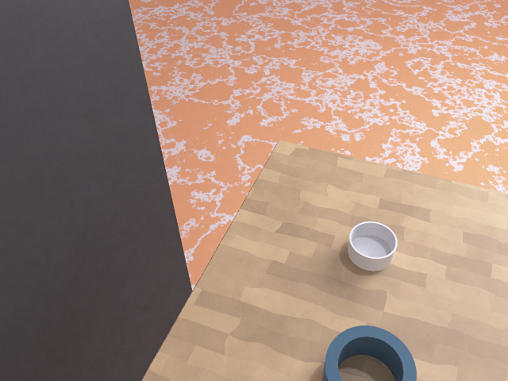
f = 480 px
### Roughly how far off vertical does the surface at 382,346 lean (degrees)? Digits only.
1

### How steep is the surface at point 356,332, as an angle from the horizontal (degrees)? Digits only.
0

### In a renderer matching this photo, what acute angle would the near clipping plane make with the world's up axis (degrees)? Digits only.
45

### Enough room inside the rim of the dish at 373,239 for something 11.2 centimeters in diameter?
no

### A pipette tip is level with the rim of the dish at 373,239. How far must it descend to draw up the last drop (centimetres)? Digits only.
2.8

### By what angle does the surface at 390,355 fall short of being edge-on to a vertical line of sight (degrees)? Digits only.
0

